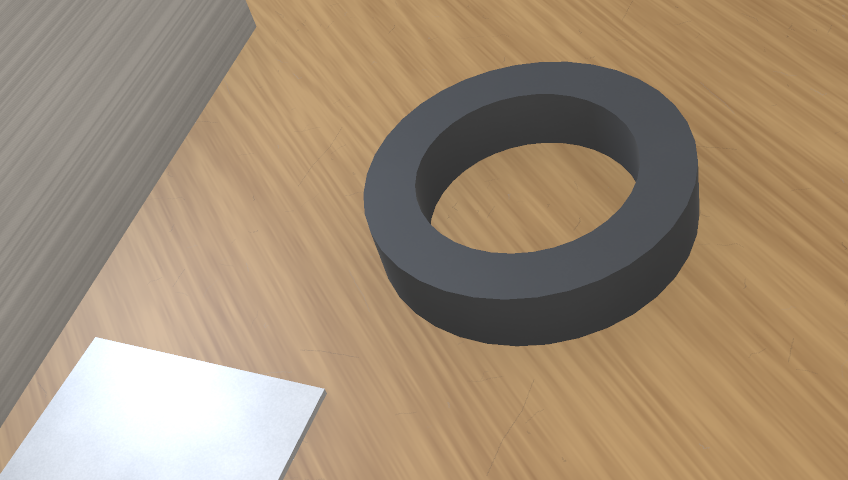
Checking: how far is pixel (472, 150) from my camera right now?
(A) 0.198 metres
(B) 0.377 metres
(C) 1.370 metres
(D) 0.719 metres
(B)
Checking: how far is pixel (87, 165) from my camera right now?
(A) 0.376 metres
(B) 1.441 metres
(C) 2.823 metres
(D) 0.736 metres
(A)
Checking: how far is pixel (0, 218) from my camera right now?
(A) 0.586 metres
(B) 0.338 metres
(B)
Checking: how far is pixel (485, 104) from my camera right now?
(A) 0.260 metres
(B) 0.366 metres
(B)
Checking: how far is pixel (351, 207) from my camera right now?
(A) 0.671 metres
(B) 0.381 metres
(B)
